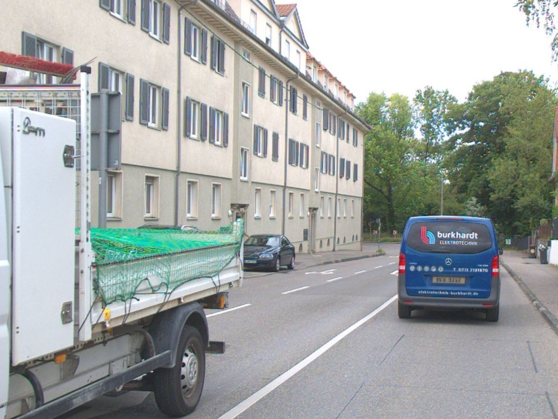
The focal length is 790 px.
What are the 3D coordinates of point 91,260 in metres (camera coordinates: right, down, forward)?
(-1.12, 0.30, 4.88)

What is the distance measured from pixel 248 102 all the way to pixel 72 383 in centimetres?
3281

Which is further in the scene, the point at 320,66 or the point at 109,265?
the point at 320,66

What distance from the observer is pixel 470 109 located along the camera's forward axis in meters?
75.2

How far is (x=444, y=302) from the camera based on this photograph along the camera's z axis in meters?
13.3

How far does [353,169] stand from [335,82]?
8876mm

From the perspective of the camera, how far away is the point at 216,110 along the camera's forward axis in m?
33.7

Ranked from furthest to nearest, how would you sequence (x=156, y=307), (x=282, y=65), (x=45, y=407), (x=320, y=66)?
(x=320, y=66) → (x=282, y=65) → (x=156, y=307) → (x=45, y=407)

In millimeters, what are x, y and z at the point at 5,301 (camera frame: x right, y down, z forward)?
(-1361, 442, 4093)

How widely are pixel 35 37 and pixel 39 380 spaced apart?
55.0 ft

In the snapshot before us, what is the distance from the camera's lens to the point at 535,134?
2482 inches

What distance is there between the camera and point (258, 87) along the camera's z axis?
39.7 metres

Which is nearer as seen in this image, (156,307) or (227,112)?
(156,307)

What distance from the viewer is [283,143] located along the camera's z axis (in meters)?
44.9

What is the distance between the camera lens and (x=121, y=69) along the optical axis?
25.1 m

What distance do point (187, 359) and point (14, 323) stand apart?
8.50 feet

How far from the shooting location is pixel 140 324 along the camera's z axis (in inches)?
241

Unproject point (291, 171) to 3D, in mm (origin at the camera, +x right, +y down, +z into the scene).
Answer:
(753, -2109, 46465)

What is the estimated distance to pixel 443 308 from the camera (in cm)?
1340

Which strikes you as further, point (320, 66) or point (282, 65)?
point (320, 66)

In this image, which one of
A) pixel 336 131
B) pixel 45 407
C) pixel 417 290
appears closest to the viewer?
pixel 45 407

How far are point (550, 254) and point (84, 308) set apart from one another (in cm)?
4192

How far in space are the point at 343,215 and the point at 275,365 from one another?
185ft
